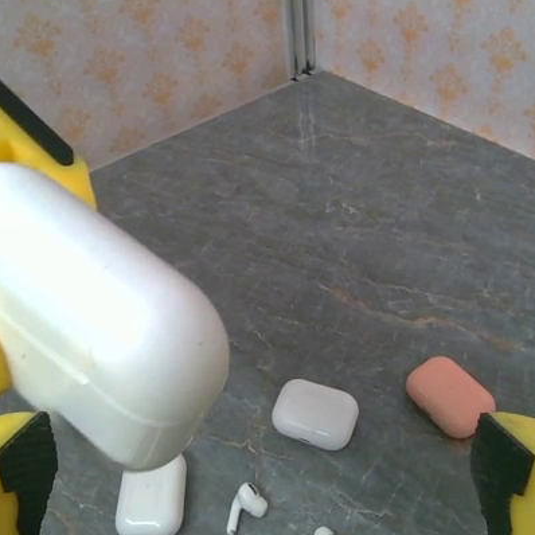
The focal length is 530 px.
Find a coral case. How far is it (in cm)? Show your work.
Position in the image: (450, 395)
Edge pixels: (428, 416), (469, 375)
Apparent size = sqrt((469 - 428)^2 + (416 - 375)^2) = 58 px
True size ≈ 4.3 cm
Depth = focal length * true size / apparent size = 530 * 4.3 / 58 = 39.3 cm
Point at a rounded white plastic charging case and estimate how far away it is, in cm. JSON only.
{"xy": [81, 312], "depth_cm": 7.9}
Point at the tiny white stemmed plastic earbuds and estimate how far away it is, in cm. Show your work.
Position in the image: (246, 504)
Edge pixels: (229, 518), (260, 493)
Apparent size = sqrt((260 - 229)^2 + (518 - 493)^2) = 40 px
True size ≈ 2.6 cm
Depth = focal length * true size / apparent size = 530 * 2.6 / 40 = 34.5 cm
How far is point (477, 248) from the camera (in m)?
0.511
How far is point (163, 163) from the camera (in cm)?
69.1
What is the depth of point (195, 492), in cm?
36.3
